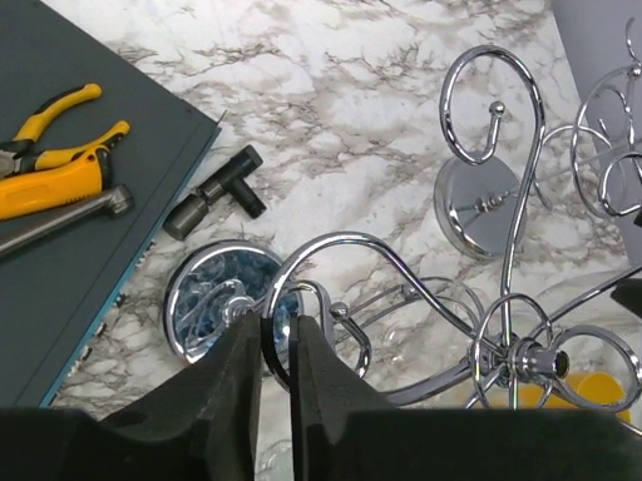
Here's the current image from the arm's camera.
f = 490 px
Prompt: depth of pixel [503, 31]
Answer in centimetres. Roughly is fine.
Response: 77

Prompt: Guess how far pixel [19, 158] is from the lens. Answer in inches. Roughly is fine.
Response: 15

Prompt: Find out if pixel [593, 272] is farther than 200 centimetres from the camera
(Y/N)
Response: N

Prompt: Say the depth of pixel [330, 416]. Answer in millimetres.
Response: 72

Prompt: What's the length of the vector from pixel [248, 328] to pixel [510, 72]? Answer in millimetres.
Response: 757

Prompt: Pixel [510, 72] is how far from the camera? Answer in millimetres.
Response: 762

